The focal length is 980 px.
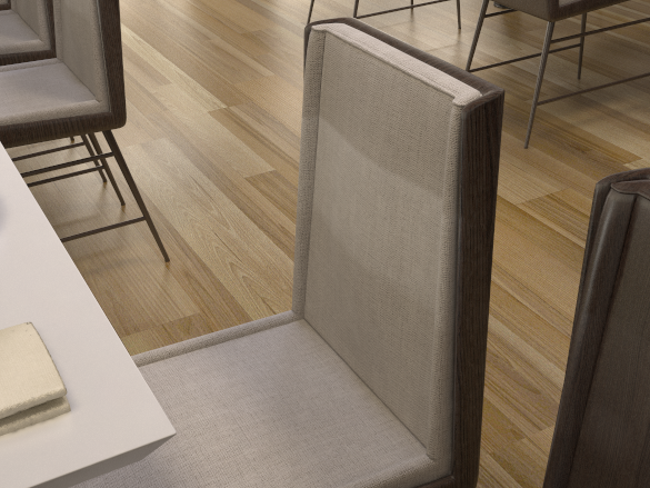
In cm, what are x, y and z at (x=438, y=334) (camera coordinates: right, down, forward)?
(13, 10, 111)

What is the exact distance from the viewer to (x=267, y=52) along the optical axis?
13.1 feet

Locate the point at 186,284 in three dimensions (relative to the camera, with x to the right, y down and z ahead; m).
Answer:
(-0.34, 0.10, 2.45)

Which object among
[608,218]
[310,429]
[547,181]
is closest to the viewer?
[608,218]

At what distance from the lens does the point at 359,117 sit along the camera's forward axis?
3.93 feet

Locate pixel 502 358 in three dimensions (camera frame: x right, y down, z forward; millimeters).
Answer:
(381, 244, 2124)

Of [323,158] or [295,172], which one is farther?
[295,172]

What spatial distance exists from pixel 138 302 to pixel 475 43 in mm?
1507

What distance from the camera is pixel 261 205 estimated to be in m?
2.81

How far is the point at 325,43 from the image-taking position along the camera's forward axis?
4.14 ft

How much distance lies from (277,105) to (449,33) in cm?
101

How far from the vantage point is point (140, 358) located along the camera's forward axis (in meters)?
1.37

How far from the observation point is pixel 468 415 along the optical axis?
1164 mm

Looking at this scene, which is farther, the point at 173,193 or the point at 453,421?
the point at 173,193

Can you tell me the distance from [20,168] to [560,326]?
1.79m

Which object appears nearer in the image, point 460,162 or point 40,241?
point 460,162

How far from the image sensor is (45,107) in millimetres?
2281

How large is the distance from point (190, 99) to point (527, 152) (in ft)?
4.15

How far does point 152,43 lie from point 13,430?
353 centimetres

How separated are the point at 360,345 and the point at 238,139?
200 cm

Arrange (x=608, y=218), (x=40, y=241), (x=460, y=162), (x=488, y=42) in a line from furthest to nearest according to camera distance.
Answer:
(x=488, y=42)
(x=40, y=241)
(x=460, y=162)
(x=608, y=218)

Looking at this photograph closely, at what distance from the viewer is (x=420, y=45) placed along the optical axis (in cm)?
398

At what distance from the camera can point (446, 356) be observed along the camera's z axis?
1.13m
